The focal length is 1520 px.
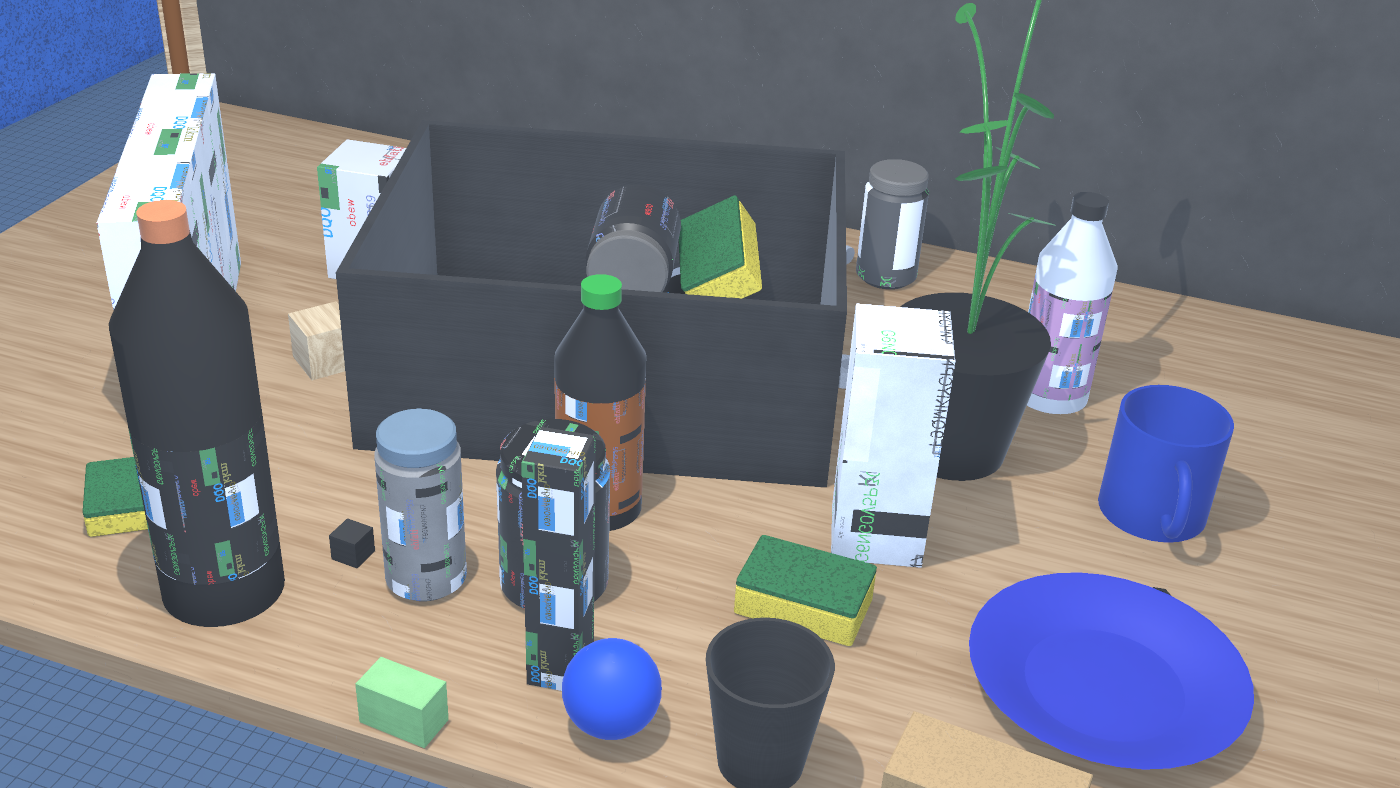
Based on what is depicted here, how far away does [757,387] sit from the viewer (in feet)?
3.99

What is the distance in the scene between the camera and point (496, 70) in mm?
1713

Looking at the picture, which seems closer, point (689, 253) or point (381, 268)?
point (381, 268)

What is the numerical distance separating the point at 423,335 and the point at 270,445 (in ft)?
0.59

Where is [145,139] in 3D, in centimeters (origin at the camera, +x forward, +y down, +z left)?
(129.5, -21.7, 47.3)

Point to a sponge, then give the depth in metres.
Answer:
(720, 252), 1.360 metres

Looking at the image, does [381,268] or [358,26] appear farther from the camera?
[358,26]

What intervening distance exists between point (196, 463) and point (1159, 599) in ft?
2.29

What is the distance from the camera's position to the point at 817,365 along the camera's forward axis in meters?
1.20

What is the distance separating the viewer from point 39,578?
1.13m

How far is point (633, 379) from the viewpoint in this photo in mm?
1138

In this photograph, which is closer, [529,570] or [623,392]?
[529,570]

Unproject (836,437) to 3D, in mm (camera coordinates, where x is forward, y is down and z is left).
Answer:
(1329, 38, -119)

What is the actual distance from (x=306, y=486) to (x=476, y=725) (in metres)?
0.31

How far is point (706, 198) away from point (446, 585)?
50.5 centimetres

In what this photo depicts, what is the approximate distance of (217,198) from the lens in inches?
55.17

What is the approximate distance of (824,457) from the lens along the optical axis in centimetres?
125.0

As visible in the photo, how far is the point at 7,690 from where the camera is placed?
2269mm
